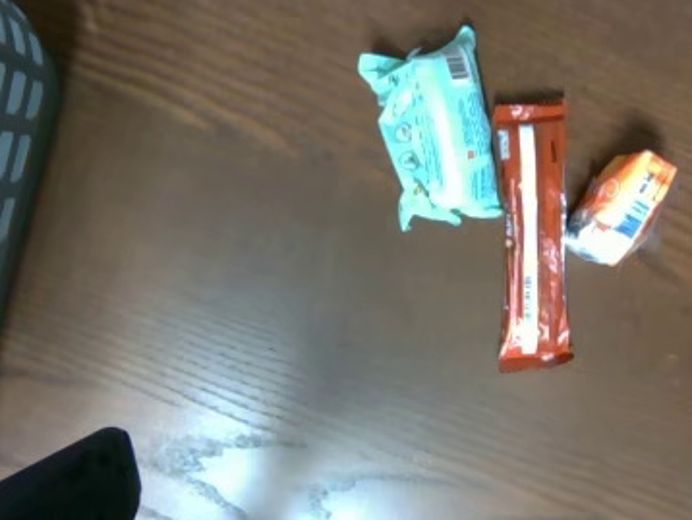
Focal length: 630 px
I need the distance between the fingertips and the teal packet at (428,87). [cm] 31.7 cm
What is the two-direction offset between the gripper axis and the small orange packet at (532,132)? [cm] right: 6.4 cm, down: 4.5 cm
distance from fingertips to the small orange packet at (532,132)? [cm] 33.9 cm
